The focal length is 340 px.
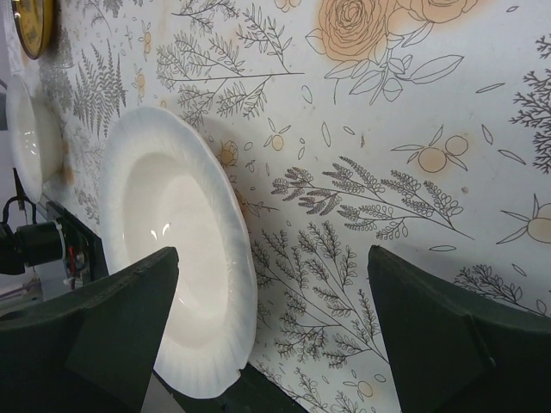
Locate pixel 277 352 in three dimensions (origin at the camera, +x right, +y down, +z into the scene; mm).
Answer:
(1, 98, 232)

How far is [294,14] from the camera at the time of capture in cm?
17.8

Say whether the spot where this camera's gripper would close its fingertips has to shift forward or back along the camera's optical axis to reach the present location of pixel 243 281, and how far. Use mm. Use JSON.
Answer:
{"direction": "forward", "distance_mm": 32}

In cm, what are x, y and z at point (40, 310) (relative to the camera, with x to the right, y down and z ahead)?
(-5.6, 2.4, 7.9)

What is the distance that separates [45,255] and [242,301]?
446mm

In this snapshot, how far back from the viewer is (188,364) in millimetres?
241

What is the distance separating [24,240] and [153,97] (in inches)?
13.54

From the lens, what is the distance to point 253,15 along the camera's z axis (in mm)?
197

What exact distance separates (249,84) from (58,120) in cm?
40.3

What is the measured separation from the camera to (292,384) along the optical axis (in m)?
0.227

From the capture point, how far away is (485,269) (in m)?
0.135

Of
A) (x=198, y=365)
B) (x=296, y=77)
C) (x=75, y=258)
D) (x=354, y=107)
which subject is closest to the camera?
(x=354, y=107)

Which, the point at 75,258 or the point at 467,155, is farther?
the point at 75,258

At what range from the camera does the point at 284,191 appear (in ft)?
0.668

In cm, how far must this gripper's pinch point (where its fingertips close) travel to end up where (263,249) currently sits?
7.6

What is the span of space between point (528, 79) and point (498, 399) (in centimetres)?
10.7

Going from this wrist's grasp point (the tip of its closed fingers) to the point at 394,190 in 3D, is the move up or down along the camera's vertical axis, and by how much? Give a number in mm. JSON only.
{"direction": "up", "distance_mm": 28}

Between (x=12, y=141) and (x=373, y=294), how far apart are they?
2.077 feet

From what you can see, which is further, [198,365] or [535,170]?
[198,365]

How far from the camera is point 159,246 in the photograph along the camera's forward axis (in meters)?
0.302

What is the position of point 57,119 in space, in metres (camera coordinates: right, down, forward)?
(-0.314, -0.131, 0.480)

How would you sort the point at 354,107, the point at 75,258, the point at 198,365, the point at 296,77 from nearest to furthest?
the point at 354,107
the point at 296,77
the point at 198,365
the point at 75,258

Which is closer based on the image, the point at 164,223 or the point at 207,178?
the point at 207,178

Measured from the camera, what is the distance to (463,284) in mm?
142

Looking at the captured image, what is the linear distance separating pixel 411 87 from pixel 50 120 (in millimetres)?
495

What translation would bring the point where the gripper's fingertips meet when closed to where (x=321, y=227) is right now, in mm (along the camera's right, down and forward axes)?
(27, -10, 40)

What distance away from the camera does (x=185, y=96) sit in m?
0.257
